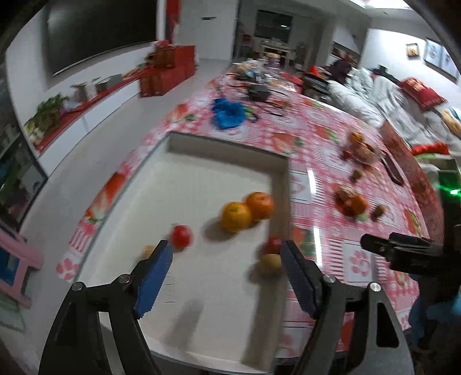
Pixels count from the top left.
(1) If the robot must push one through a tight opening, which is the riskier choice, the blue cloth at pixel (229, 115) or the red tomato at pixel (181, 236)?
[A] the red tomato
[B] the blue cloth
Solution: [B] the blue cloth
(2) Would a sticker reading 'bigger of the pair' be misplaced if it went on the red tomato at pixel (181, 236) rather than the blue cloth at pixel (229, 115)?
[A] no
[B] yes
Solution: [B] yes
